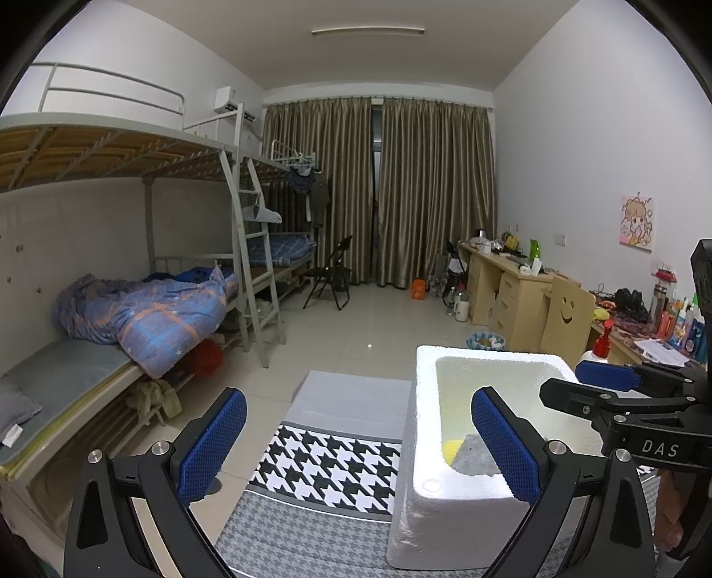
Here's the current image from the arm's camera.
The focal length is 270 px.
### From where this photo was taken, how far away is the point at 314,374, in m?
0.50

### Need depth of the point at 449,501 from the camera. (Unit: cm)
11

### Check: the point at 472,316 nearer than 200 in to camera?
Yes.

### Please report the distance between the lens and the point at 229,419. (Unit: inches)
4

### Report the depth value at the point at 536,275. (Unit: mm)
1556

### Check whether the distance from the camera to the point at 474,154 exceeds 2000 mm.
Yes.

